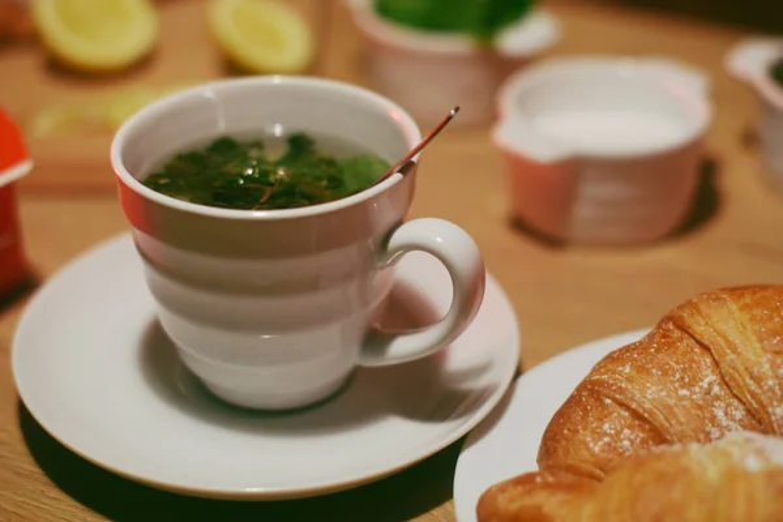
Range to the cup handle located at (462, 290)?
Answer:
39.1 centimeters.
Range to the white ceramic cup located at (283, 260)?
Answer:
38.5 centimeters.
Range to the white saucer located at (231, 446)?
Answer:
40.7 centimeters.
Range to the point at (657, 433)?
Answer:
37.2 centimeters.
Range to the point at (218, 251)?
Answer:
38.4 centimeters.
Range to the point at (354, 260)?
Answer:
39.6 centimeters.
